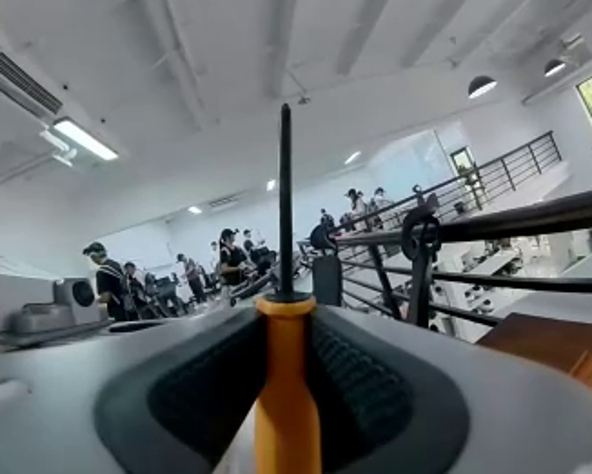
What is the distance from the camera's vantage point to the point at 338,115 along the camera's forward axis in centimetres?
445.5

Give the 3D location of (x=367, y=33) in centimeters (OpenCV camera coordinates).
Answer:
(109.9, -294.3, 328.7)

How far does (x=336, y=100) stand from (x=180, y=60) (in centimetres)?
279.8

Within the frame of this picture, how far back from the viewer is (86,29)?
166.9cm

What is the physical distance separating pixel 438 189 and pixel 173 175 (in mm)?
5216

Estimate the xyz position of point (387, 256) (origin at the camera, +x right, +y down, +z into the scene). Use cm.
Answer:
(166.0, 39.4, 496.7)

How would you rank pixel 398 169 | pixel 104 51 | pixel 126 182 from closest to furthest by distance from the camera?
1. pixel 104 51
2. pixel 126 182
3. pixel 398 169

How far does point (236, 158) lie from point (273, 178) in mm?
713

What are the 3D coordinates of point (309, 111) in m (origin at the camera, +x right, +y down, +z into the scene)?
(0.242, -2.124, 4.361)

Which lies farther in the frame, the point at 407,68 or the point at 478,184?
the point at 478,184

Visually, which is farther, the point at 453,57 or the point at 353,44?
the point at 453,57

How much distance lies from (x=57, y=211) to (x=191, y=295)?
3296 mm

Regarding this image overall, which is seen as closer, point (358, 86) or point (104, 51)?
point (104, 51)

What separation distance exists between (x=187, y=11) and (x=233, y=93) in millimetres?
1860

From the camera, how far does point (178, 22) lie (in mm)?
1962

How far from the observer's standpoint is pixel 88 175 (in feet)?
13.180

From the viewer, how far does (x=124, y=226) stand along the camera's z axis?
4.303 meters

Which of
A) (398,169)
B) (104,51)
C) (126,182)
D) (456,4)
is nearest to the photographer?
(104,51)

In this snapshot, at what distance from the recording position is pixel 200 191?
14.659 ft

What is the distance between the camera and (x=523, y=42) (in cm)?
407.8

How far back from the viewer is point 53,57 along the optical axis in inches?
68.25

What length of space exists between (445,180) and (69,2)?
6.533 m

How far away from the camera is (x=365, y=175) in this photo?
5174 millimetres
